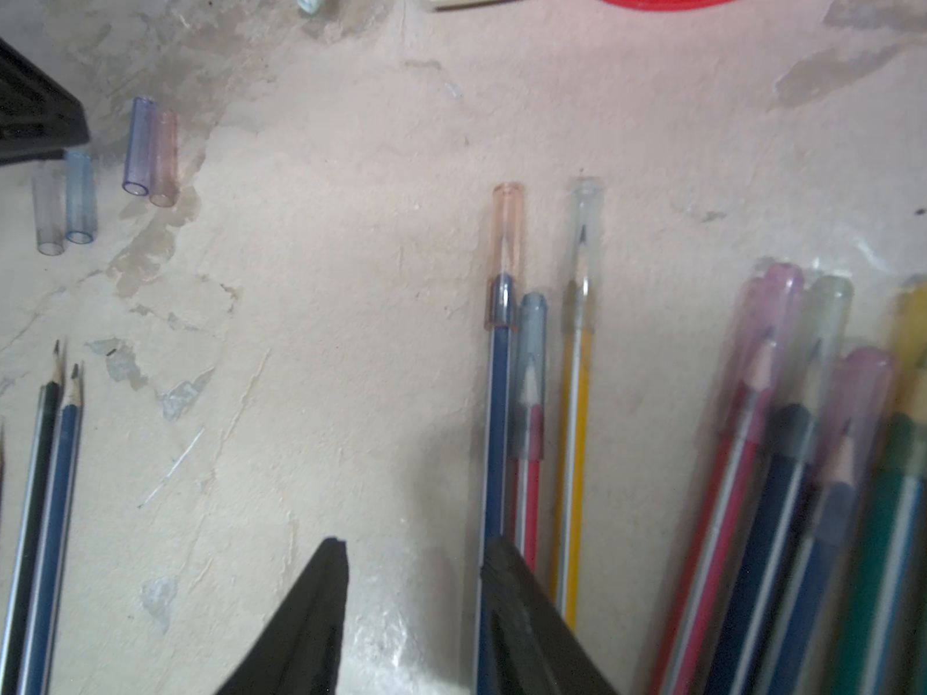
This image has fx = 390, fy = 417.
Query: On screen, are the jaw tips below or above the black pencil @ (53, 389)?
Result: The jaw tips appear below the black pencil @ (53, 389) in the 2D image.
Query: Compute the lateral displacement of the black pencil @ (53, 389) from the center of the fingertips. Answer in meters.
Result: 0.166 m left, approximately.
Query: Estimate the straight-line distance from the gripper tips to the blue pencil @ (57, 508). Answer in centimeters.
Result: roughly 16.8 cm
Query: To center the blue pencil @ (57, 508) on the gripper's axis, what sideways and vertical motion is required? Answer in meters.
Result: Move 0.153 m left and 0.044 m down.
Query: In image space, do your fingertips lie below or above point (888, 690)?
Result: In the 2D image, the fingertips are above point (888, 690).
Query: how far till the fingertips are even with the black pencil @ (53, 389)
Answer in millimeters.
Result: Around 87 mm to go.
